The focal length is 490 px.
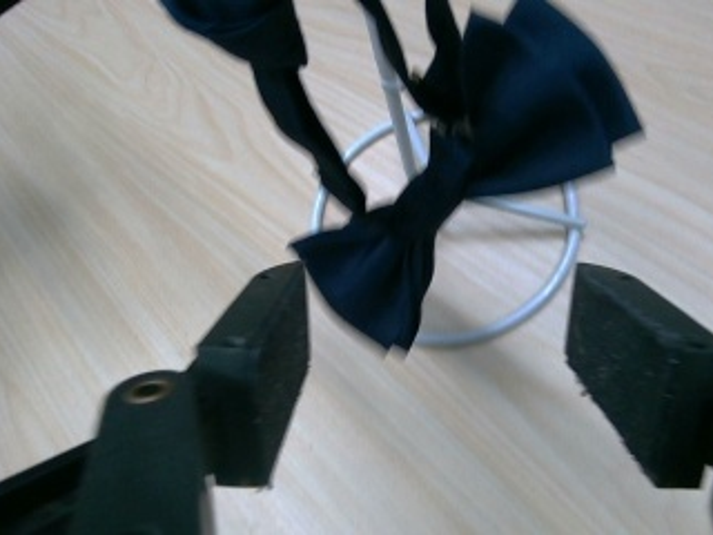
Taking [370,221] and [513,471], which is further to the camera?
[513,471]

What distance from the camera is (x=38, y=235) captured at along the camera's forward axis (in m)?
0.315

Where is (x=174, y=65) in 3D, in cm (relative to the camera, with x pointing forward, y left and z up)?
(35.2, 12.7, 14.2)

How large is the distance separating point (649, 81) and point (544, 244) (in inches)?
4.56

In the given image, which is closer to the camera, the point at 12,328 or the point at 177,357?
the point at 177,357

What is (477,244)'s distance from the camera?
235mm

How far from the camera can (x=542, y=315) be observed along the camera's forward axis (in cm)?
21.3

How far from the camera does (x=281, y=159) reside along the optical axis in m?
0.290

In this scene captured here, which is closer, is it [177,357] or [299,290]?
[299,290]

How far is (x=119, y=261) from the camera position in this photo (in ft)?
0.948

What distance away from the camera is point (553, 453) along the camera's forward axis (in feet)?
0.621

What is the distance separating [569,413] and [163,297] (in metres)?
0.211

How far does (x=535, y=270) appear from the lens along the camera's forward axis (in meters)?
0.222

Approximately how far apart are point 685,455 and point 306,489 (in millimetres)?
171

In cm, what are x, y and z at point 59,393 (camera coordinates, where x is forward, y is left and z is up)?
(26.2, 15.2, -6.5)

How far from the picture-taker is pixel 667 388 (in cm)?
6.6

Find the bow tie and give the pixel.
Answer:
[451,201]
